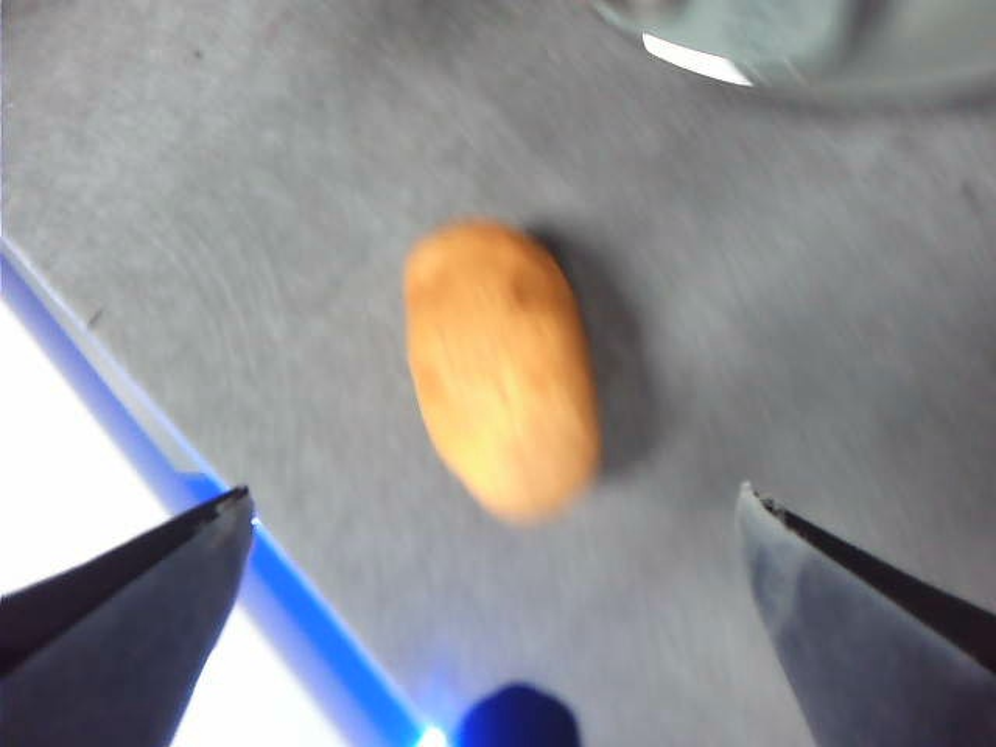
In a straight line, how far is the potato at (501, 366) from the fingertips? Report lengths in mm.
approximately 76 mm
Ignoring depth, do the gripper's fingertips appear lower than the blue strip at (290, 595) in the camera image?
no
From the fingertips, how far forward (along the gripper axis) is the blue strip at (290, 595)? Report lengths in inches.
approximately 4.3 in
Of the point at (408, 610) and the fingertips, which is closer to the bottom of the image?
the point at (408, 610)
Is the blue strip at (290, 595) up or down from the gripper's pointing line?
down
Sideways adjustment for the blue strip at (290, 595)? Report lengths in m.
left 0.085 m
